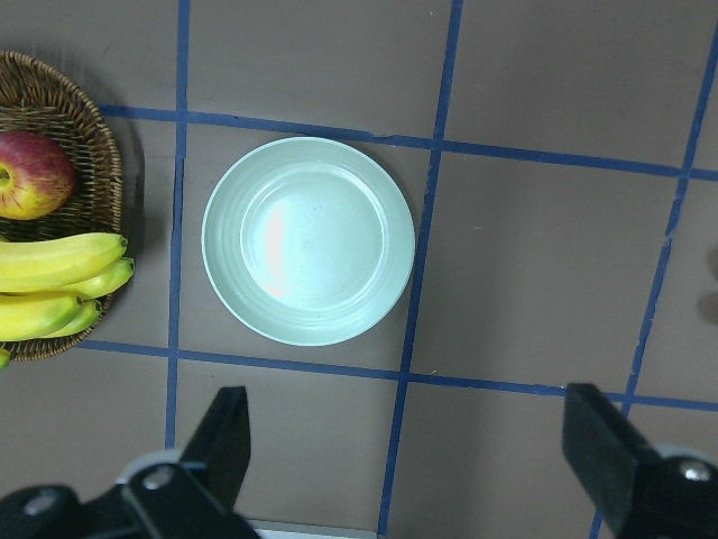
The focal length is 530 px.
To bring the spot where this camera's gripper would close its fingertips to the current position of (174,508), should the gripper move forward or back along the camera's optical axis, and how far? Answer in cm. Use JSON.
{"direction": "back", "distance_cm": 6.9}

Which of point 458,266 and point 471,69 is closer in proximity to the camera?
point 471,69

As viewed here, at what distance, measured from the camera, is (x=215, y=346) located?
0.53 meters

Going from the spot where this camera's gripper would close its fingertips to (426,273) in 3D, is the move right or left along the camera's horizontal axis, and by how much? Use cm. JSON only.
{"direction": "right", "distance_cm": 4.7}

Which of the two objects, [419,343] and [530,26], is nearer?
[530,26]

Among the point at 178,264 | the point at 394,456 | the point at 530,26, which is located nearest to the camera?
the point at 530,26

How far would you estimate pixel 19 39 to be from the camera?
46.3 cm

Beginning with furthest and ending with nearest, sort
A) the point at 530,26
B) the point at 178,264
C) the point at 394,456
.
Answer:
the point at 394,456 > the point at 178,264 > the point at 530,26

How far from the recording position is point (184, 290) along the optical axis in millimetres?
518

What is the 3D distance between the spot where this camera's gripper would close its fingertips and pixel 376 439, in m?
0.43

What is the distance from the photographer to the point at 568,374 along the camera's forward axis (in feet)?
1.79

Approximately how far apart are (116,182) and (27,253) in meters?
0.09

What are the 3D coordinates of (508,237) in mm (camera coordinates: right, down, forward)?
(136, -29, 509)

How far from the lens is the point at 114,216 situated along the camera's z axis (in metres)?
0.47

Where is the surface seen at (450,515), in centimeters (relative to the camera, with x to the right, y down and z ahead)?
(9.2, 27.6, 58.5)

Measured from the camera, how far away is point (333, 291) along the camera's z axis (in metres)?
0.51

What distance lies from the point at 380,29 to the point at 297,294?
0.25m

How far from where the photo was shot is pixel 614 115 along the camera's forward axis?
482 mm

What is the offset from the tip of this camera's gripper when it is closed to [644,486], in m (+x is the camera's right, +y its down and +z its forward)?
(0.043, 0.004, -0.056)

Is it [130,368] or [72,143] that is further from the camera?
[130,368]

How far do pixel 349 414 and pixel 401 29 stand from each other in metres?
0.38

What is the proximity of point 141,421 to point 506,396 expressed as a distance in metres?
0.38

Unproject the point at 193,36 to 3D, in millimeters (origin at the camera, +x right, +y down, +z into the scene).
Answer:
(-154, -204, 463)

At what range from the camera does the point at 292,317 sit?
515 mm

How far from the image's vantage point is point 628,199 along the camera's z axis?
0.50m

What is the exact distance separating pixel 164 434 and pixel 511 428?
1.208ft

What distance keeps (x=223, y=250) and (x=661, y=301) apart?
434 millimetres
